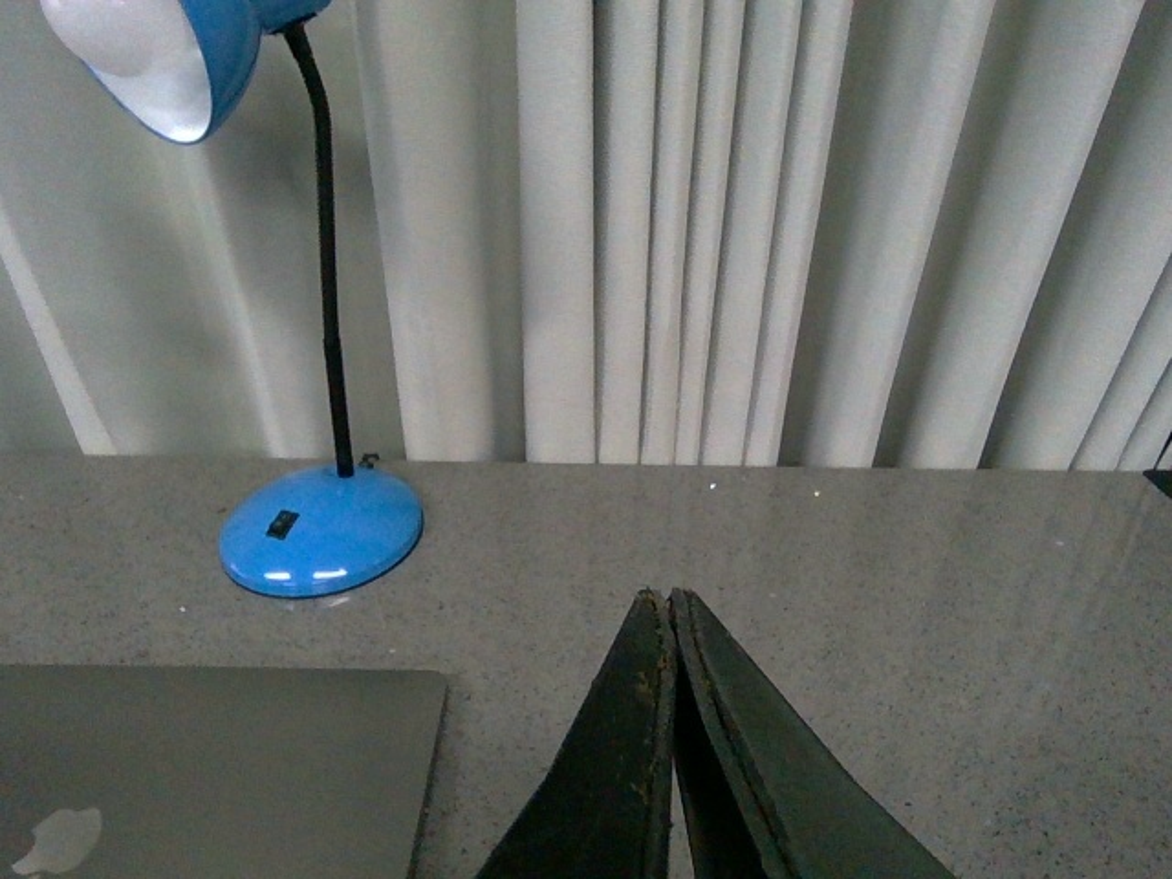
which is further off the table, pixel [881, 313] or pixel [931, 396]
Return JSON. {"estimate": "pixel [881, 313]"}
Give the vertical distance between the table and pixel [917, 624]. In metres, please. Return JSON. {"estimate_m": 0.000}
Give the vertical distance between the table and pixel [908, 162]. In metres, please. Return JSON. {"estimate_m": 0.248}
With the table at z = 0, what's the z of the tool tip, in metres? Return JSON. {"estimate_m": 0.259}
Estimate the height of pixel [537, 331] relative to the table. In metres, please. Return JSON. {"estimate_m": 0.120}
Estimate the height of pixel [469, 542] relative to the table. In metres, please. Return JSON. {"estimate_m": 0.000}
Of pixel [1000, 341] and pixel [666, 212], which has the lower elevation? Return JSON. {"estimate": "pixel [1000, 341]"}
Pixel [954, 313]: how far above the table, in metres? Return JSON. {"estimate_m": 0.134}
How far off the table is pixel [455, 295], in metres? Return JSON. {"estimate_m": 0.148}
